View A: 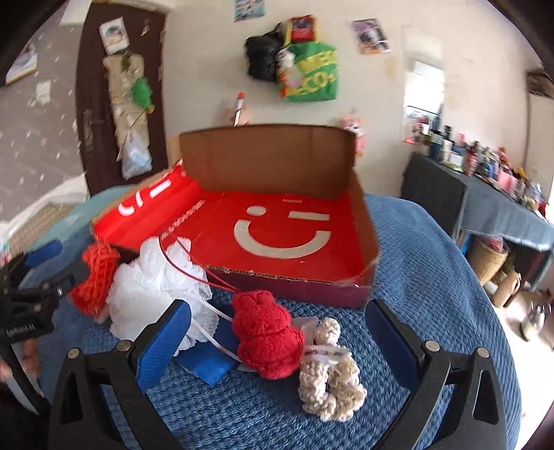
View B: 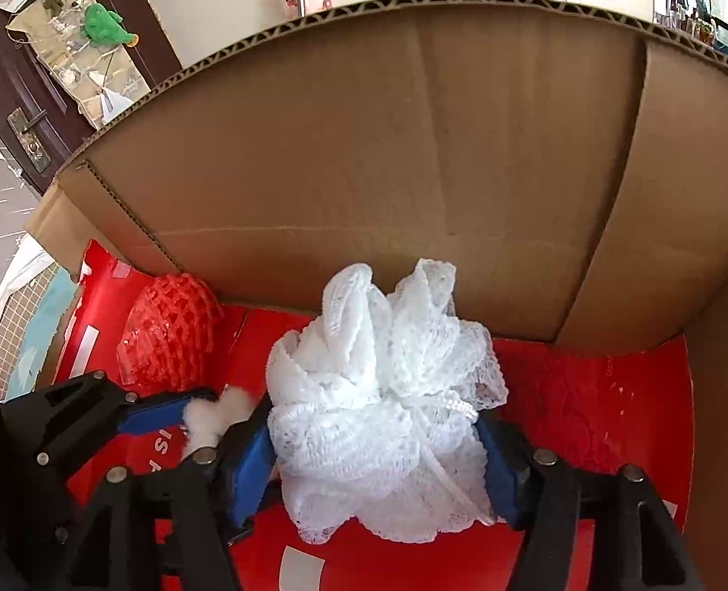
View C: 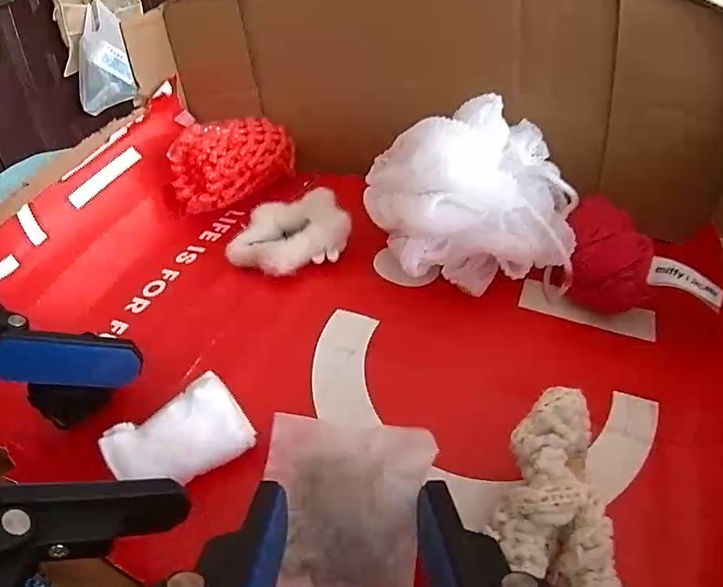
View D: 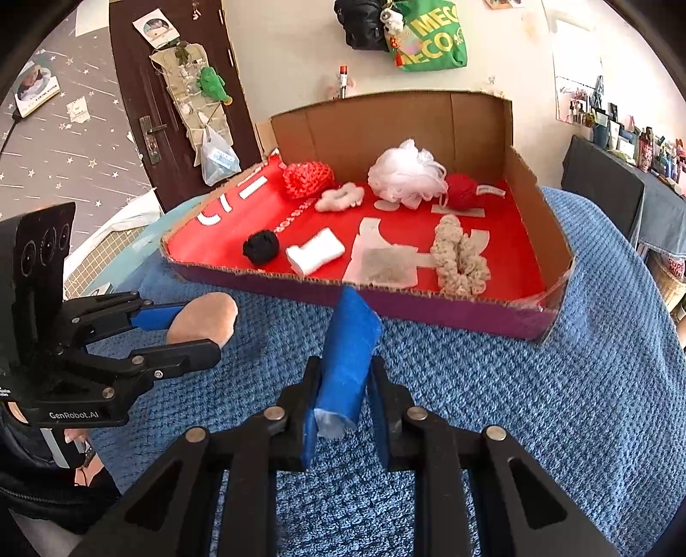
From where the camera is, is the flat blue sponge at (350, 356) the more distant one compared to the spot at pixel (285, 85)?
no

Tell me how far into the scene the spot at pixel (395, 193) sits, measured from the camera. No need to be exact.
27 centimetres

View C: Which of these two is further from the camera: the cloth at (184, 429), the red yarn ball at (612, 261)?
the red yarn ball

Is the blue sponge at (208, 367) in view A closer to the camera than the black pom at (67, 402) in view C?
yes

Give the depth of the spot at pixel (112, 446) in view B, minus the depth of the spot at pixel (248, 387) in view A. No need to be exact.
3 centimetres

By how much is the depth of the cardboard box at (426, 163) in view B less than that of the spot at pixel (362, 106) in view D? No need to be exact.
21 centimetres

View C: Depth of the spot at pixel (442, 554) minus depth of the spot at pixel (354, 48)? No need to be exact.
-16 centimetres

